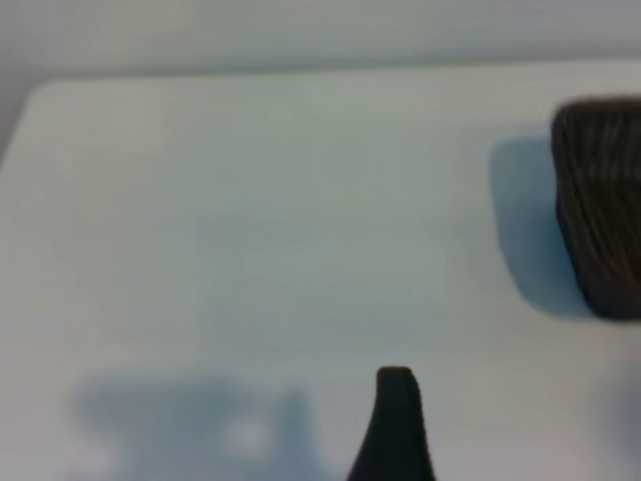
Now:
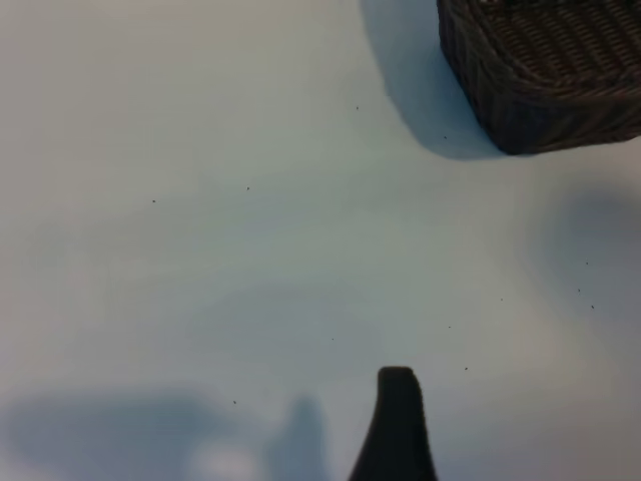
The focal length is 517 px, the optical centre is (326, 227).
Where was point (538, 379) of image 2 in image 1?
out of view
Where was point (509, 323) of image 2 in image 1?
out of view
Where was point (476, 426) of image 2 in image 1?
out of view
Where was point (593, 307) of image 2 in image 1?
out of view
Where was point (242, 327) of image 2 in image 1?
out of view
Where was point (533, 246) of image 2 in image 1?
out of view
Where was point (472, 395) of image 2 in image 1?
out of view
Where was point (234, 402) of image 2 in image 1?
out of view
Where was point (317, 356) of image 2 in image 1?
out of view
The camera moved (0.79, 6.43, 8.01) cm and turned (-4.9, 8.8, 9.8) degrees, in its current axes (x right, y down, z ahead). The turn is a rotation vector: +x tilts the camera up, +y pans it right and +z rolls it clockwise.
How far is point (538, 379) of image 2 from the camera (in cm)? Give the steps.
In image 1: out of view, so can't triangulate
Depth ≈ 8.6 cm
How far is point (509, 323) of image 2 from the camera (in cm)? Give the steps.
In image 1: out of view, so can't triangulate
Depth ≈ 9.0 cm
